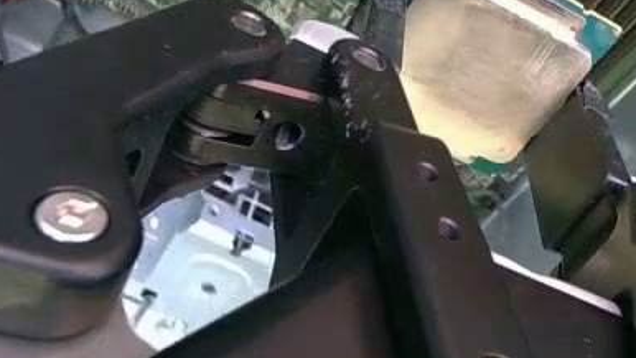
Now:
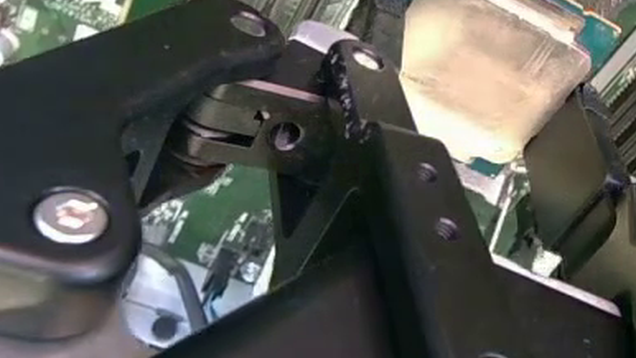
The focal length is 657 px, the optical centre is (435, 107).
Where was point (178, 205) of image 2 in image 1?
hidden
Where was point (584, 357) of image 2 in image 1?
on the gripper
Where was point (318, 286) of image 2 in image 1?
on the gripper
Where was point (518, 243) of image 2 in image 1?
hidden
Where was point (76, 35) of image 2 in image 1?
out of view
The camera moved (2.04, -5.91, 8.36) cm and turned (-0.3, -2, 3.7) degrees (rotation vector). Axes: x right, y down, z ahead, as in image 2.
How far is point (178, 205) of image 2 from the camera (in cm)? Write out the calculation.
Same point in image 1: hidden, so can't triangulate
Estimated depth ≈ 22.4 cm
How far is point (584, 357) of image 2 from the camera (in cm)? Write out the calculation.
Same point in image 1: it moves with the camera, so can't triangulate
Estimated depth ≈ 8.1 cm
